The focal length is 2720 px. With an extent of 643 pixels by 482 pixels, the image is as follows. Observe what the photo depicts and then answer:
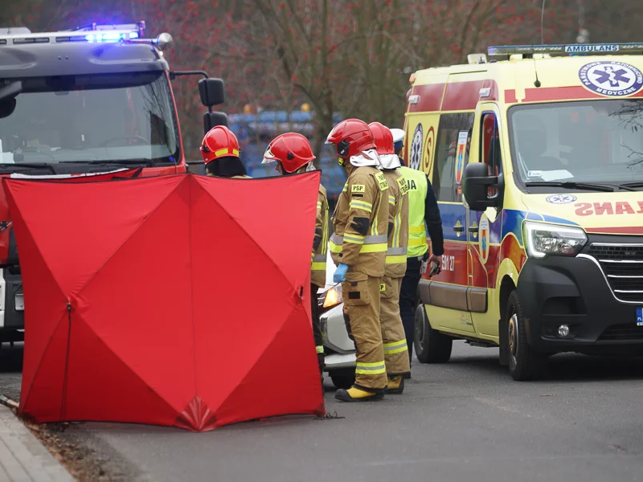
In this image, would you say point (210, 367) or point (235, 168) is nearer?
point (210, 367)

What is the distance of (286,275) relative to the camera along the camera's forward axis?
615 inches

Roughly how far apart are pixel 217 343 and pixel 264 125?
124 feet

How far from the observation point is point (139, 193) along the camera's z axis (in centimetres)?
1541

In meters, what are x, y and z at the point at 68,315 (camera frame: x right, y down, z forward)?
(-1.41, 0.42, 15.20)

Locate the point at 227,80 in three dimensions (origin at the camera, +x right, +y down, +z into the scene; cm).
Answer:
(-191, -325, 5506)

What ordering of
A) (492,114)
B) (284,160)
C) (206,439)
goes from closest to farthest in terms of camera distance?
(206,439), (284,160), (492,114)

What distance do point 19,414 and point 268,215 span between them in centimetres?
189

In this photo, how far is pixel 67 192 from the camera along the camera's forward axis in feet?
50.9

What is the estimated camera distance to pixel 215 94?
25297mm

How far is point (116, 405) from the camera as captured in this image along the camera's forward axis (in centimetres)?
1529

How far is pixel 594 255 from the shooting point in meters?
19.9

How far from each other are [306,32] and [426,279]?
2329 centimetres

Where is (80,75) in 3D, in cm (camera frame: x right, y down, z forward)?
(-210, -145, 2369)

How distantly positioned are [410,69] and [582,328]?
28.8 meters

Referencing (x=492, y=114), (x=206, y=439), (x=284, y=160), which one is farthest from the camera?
(x=492, y=114)

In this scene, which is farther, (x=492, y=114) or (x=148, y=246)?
(x=492, y=114)

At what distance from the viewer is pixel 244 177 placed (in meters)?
17.8

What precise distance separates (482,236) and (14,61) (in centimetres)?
445

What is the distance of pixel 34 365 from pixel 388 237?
146 inches

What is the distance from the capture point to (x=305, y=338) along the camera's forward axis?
15688 mm

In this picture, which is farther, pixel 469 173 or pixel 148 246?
pixel 469 173

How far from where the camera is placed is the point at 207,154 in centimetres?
1886
